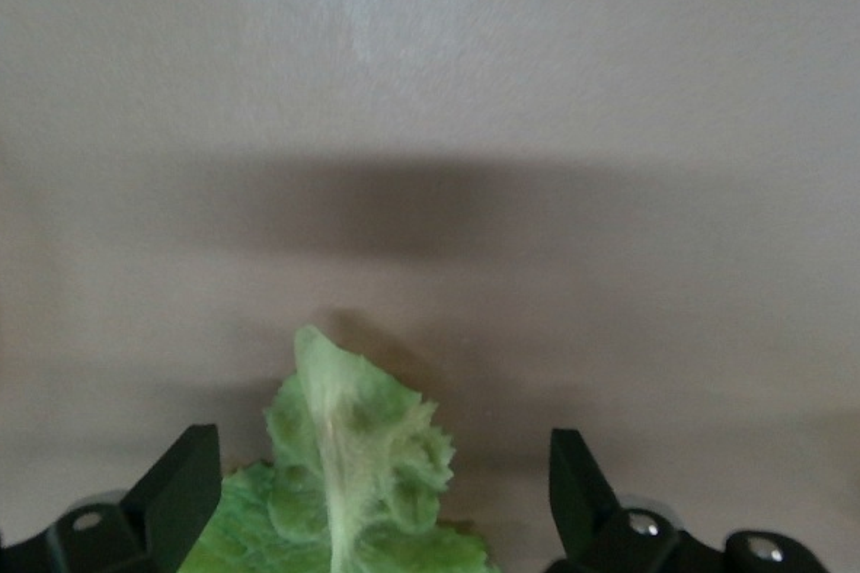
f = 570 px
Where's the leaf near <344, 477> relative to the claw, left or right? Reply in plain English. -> To grasp the leaf near <344, 477>, the jaws have to slide left.
